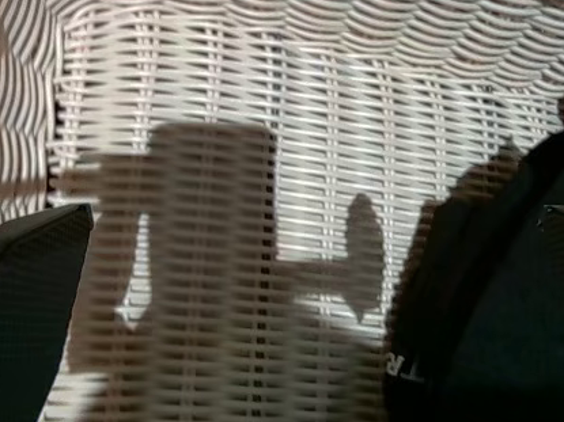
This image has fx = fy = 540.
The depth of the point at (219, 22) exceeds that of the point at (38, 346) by 5.3 inches.
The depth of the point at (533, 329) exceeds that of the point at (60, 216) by 4.2 inches.
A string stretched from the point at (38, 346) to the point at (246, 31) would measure 6.8 inches.
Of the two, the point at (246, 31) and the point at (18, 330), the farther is the point at (246, 31).
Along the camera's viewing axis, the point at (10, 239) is 3.3 inches out.
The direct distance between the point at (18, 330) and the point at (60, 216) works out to 1.0 inches.
